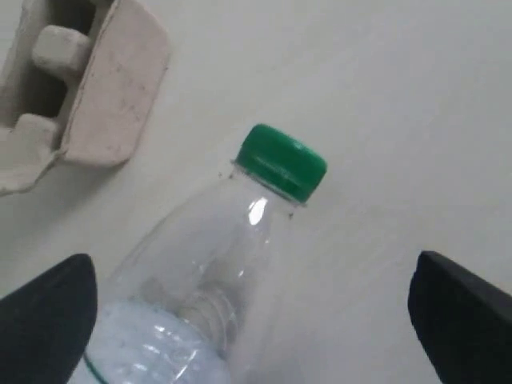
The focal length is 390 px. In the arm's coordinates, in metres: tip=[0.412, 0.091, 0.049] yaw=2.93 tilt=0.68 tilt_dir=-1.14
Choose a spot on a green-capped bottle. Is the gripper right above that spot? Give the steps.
Green-capped bottle: pixel (240, 233)
Going straight down, the gripper lands at: (302, 270)
Offset right in the image: about -0.030 m
Offset up in the image: about 0.015 m
Image right, in the arm's axes = (cos(yaw), sin(yaw)) = (cos(2.93), sin(2.93)) = (-0.978, 0.210)
Image up, in the arm's axes = (-sin(yaw), cos(yaw)) = (-0.210, -0.978)
Move = offset right * image right + offset up * image up = -0.030 * (-0.978, 0.210) + 0.015 * (-0.210, -0.978) = (0.026, -0.021) m
Target = tip + move = (0.412, 0.091) + (0.026, -0.021) = (0.438, 0.070) m
Distance to move = sqrt(0.026^2 + (-0.021)^2) = 0.033 m
Lined up (within 0.02 m)? 0.033 >= 0.02, so no
